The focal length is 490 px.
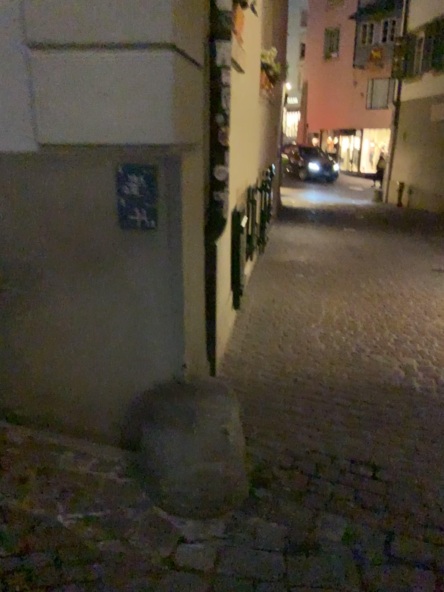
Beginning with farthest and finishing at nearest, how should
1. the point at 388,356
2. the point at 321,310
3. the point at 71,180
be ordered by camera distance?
the point at 321,310, the point at 388,356, the point at 71,180

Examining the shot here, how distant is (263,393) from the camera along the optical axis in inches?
114

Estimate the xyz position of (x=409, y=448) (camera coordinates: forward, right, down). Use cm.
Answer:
(238, 91, 77)

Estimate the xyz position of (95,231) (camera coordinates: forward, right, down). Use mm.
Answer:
(1840, -472, -218)

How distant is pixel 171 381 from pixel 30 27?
4.56ft

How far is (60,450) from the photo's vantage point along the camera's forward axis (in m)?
2.04

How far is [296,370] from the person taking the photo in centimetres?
324

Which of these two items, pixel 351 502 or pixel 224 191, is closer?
pixel 351 502

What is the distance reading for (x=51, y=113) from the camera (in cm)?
177

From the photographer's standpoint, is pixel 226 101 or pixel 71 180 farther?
pixel 226 101

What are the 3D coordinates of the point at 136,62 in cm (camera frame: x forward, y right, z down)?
(169, -29, -78)

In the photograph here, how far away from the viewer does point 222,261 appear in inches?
143

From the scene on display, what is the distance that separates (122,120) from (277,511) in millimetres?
1588

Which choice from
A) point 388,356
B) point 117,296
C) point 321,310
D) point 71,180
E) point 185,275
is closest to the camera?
point 71,180

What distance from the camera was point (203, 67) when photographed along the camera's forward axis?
2184mm

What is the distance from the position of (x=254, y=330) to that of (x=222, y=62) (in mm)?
2144

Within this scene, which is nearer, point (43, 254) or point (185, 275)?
point (43, 254)

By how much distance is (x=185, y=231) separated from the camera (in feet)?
6.95

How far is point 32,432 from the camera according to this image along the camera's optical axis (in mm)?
2119

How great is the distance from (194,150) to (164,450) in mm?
1267

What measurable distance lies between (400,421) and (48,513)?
1.82 metres

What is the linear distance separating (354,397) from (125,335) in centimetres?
156

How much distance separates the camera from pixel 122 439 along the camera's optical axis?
208 cm
